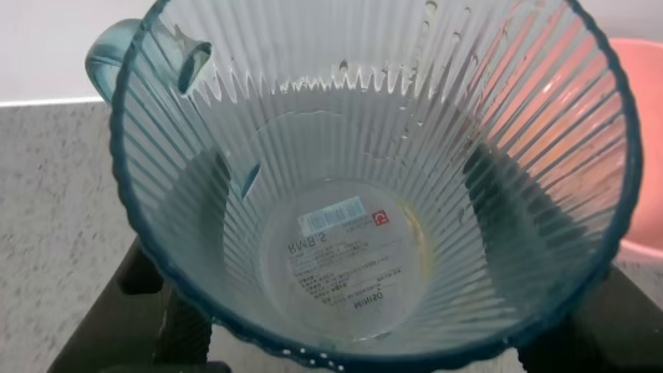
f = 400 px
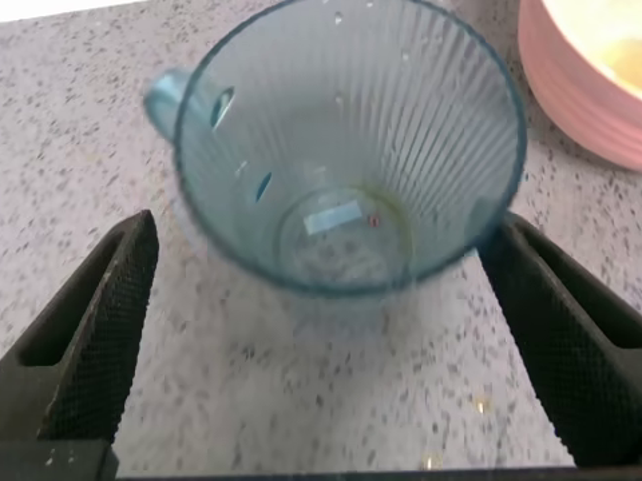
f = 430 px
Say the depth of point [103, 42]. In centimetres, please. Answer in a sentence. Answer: I'd say 25.5 centimetres.
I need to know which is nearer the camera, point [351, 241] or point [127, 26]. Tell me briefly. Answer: Point [351, 241], it seems.
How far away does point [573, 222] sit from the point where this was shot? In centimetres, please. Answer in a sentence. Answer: It's 20.6 centimetres away.
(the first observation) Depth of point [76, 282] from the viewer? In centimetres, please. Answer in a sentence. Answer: Point [76, 282] sits about 29.0 centimetres away.
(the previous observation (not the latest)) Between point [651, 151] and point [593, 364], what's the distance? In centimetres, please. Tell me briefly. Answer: Estimated: 26.8 centimetres.
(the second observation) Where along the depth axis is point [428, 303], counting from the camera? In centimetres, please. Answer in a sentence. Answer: Point [428, 303] sits about 19.7 centimetres away.
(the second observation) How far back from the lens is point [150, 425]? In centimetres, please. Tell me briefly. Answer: Somewhere near 18.5 centimetres.
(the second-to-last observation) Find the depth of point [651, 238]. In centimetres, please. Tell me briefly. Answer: About 24.9 centimetres.
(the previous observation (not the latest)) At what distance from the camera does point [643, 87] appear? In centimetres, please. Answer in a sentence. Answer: I'd say 26.8 centimetres.
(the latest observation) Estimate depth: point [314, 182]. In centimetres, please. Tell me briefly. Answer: Roughly 19.7 centimetres.
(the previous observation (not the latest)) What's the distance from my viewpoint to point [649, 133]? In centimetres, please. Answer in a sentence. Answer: I'd estimate 27.3 centimetres.
